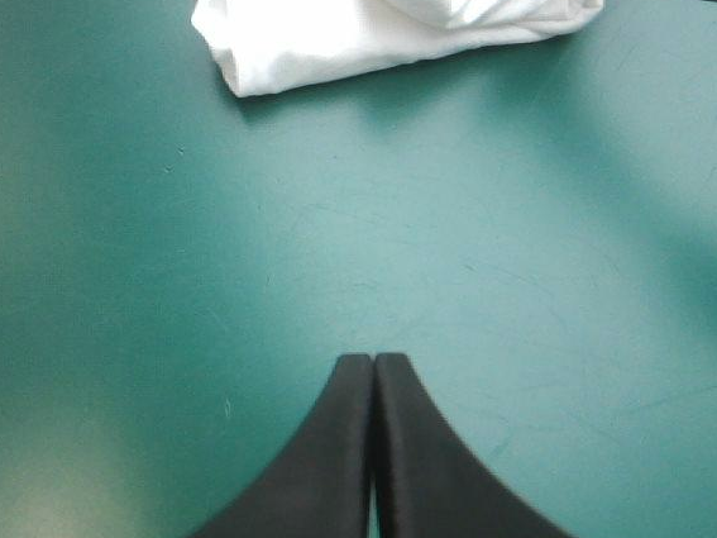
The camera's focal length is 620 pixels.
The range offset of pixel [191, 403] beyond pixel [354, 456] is twenty-five centimetres.
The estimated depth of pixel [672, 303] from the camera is thirty-five centimetres.
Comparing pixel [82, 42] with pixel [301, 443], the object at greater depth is pixel [82, 42].
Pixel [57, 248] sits thirty-four centimetres from the camera.
